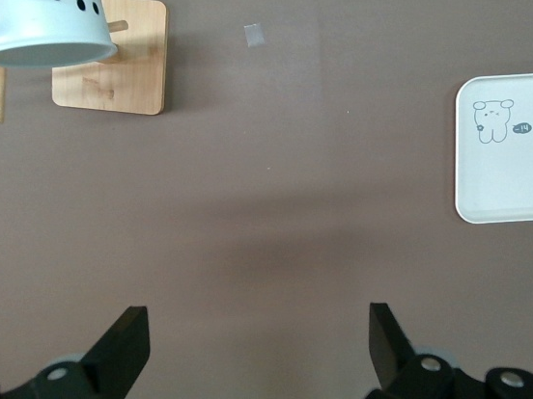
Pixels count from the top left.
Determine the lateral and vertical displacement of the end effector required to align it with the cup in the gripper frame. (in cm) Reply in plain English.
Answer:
Move 16.2 cm left and 16.6 cm up to align with the cup.
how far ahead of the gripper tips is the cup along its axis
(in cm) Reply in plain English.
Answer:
Approximately 10.9 cm.
